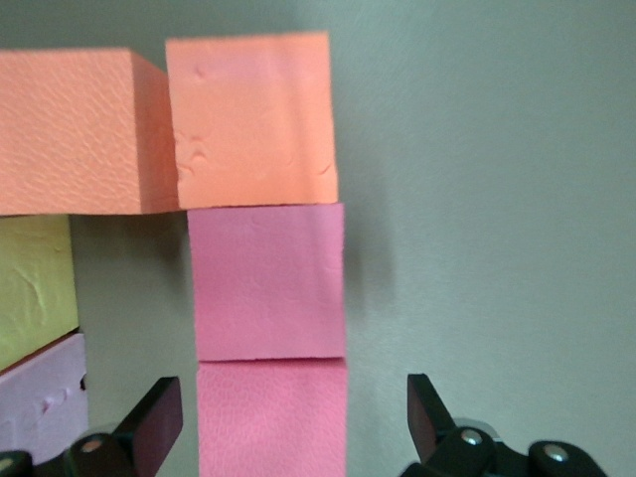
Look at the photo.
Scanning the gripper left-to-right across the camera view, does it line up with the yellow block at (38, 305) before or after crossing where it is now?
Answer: Before
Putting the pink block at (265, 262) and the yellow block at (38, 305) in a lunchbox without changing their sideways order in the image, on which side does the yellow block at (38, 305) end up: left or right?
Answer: Left
